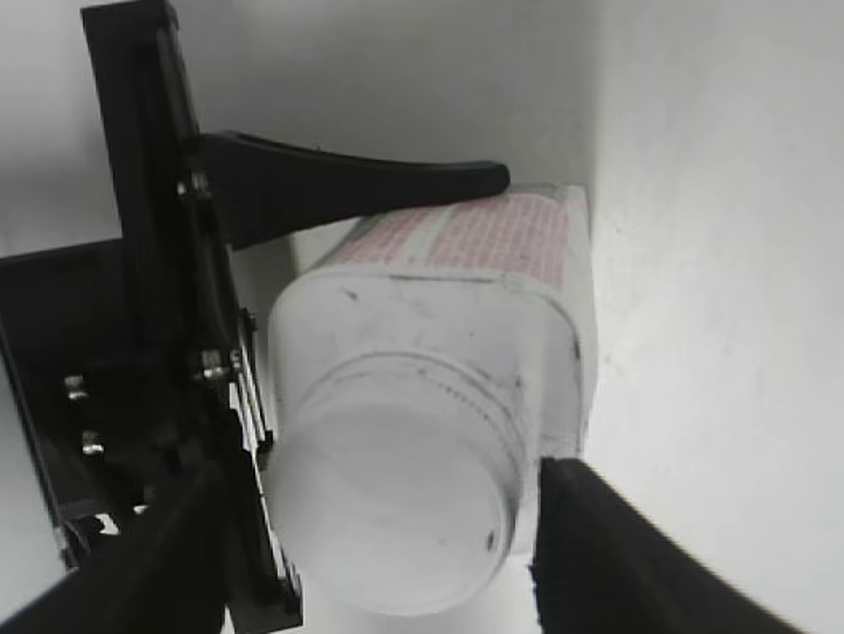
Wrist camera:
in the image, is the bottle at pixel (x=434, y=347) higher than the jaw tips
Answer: Yes.
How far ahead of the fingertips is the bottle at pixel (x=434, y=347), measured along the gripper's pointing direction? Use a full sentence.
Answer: Along where the gripper points, the separation between its tips and the bottle at pixel (x=434, y=347) is 1.3 centimetres.
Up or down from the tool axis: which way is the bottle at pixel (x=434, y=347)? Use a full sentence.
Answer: For pointing at the bottle at pixel (x=434, y=347), the required vertical shift in the gripper's frame is up.
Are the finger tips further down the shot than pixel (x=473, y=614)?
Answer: No.
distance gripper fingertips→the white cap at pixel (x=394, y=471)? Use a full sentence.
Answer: The distance from the fingertips to the white cap at pixel (x=394, y=471) is 1.6 centimetres.
